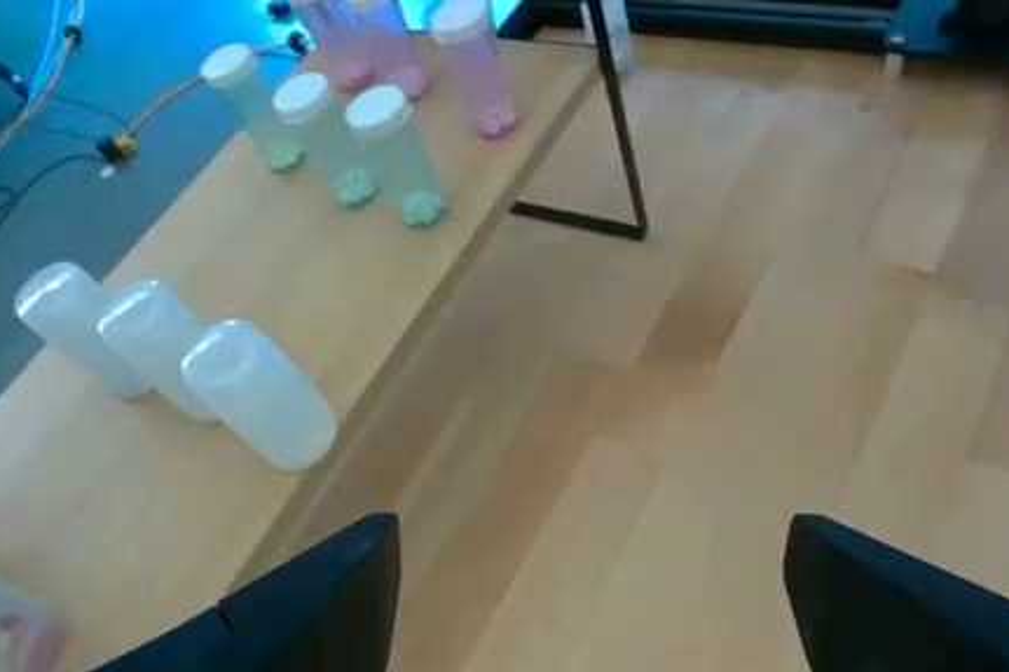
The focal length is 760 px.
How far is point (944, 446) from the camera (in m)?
0.39
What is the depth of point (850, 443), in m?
0.41
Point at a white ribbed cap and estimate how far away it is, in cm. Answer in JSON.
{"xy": [230, 66], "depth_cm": 37.0}
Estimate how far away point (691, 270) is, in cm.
49.9
